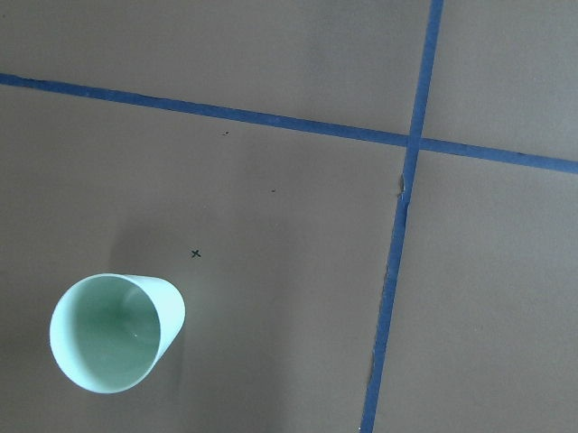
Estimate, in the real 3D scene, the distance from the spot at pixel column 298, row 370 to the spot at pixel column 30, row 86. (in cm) Roughly 34.2 cm in a straight line.
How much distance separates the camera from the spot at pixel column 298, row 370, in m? Its depth is about 0.346 m.
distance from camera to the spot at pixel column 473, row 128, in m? 0.350 m, roughly.
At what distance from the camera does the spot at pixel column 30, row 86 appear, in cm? Around 37.1 cm.
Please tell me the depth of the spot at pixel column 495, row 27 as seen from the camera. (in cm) Approximately 35.3 cm.
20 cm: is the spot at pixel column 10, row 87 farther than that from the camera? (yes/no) yes
